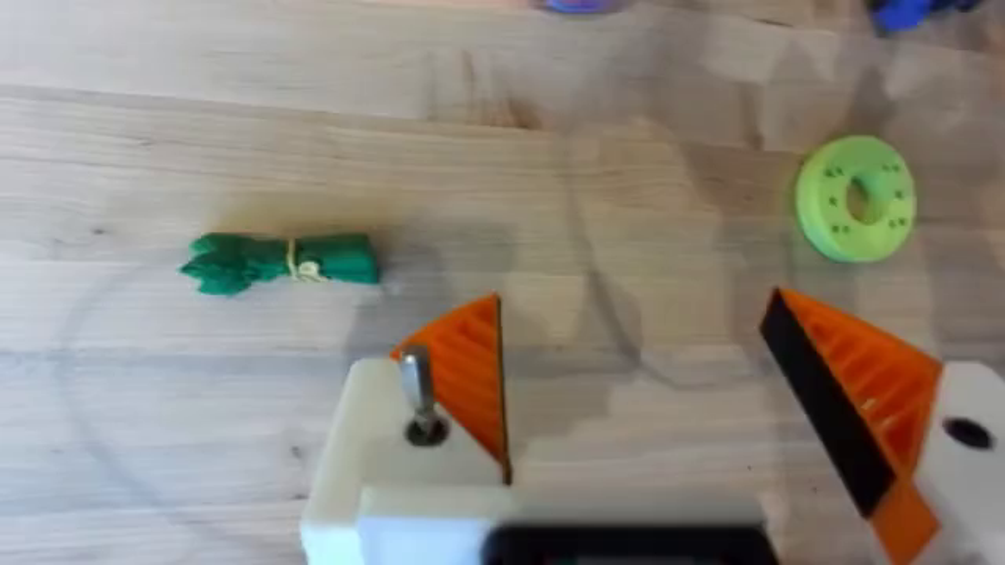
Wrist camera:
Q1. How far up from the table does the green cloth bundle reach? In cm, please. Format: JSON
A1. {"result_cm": 3.0}

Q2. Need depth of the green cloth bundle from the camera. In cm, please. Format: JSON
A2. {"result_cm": 30.1}

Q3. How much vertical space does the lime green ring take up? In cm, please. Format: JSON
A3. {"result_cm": 1.9}

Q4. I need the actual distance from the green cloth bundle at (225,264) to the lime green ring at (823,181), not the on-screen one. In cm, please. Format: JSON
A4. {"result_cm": 38.5}

